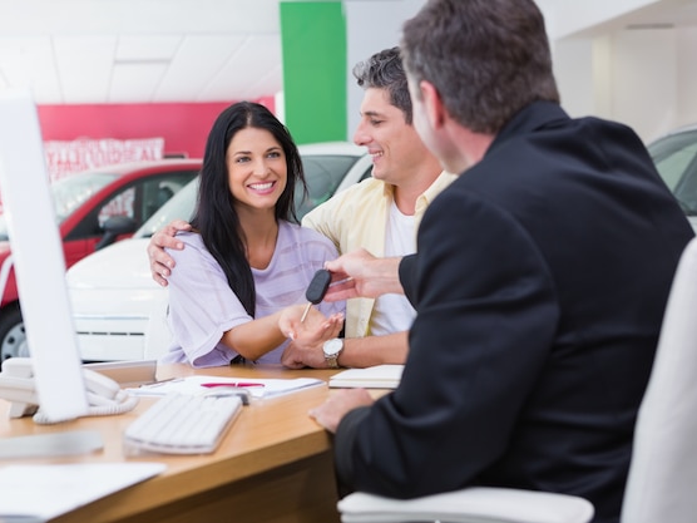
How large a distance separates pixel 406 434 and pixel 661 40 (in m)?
11.9

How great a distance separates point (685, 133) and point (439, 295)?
4.40 m

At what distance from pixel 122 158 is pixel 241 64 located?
4.76m

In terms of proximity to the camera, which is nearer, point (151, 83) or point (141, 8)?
point (141, 8)

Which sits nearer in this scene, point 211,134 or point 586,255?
point 586,255

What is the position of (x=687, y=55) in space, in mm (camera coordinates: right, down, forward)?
(4062, -2463, 12837)

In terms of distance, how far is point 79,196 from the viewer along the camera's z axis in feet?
23.0

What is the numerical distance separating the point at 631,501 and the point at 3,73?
44.9ft

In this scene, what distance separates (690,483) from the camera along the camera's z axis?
1.51 m

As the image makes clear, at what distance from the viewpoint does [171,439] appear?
5.40 feet

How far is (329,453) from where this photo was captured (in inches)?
87.3

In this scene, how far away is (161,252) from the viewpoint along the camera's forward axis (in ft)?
9.10

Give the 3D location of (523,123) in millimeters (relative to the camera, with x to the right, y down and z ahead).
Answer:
(264, -208, 1614)

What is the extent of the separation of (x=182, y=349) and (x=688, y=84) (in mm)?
11197

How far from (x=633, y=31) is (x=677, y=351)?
1161cm

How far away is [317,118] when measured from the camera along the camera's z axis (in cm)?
1062

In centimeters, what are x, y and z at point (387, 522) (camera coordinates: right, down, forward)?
(6, 37, 151)

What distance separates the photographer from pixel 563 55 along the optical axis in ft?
36.8

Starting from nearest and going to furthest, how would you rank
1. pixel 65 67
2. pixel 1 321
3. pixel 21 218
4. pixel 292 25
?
pixel 21 218, pixel 1 321, pixel 292 25, pixel 65 67

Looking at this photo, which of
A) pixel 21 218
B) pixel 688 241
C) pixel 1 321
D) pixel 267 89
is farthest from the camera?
pixel 267 89

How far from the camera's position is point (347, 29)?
10.5 meters

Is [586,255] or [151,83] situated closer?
[586,255]

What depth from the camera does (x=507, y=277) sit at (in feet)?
4.74
